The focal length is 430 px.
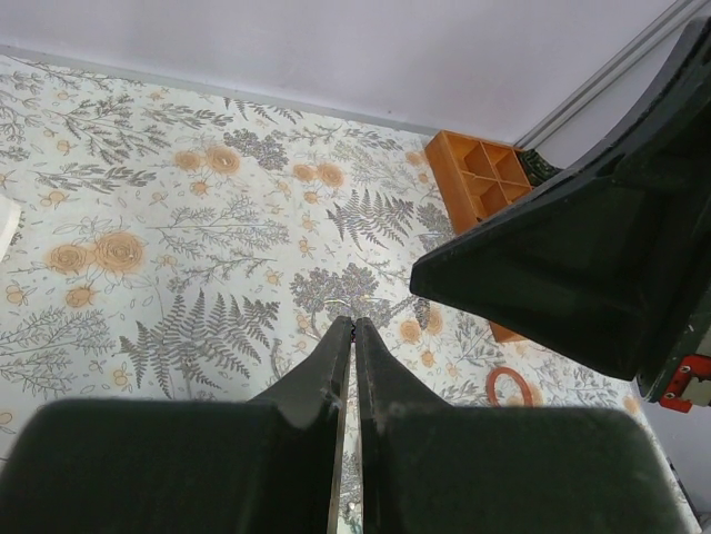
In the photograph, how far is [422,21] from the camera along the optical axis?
585 mm

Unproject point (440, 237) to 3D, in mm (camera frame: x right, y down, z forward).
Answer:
(124, -53, 650)

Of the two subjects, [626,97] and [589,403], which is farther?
[626,97]

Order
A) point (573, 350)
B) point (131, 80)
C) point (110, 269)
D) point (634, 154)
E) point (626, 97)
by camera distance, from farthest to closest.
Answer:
1. point (626, 97)
2. point (131, 80)
3. point (110, 269)
4. point (573, 350)
5. point (634, 154)

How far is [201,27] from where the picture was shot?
506mm

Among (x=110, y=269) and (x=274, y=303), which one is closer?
(x=110, y=269)

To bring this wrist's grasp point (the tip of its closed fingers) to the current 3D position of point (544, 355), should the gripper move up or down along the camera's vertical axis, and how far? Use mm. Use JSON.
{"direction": "down", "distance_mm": 104}

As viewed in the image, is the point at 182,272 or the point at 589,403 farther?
the point at 589,403

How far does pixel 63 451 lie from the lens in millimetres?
32

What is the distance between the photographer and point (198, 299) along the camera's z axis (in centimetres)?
42.7

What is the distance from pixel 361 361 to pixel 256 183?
46.2 centimetres

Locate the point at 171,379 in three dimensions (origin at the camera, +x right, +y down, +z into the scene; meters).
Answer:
(-0.166, 0.095, 0.382)

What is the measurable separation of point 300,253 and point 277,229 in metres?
0.04

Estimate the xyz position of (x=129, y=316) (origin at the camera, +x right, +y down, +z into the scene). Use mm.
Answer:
(-207, 39, 389)

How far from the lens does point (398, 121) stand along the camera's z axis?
2.441ft

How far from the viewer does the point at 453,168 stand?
674 millimetres

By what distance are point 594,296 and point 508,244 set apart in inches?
1.22

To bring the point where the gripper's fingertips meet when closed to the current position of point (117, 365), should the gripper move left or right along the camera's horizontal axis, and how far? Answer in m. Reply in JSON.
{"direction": "left", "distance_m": 0.203}

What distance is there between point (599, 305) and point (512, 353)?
0.50 m

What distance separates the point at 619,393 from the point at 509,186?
0.38 m

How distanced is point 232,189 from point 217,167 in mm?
34

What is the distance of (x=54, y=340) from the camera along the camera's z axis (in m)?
0.35

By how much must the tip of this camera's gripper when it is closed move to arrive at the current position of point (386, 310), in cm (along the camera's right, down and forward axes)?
(3.8, 2.8, 38.7)

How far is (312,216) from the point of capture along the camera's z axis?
54.8 centimetres

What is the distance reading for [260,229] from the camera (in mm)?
502

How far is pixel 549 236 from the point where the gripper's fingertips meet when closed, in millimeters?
73

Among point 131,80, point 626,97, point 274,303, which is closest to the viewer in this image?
point 274,303
